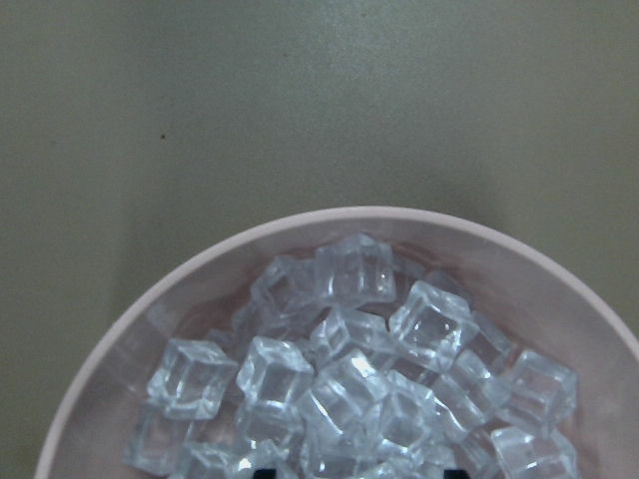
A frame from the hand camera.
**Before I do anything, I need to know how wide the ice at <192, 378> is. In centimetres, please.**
About 2.6 cm

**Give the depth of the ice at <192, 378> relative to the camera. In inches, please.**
About 6.8 in

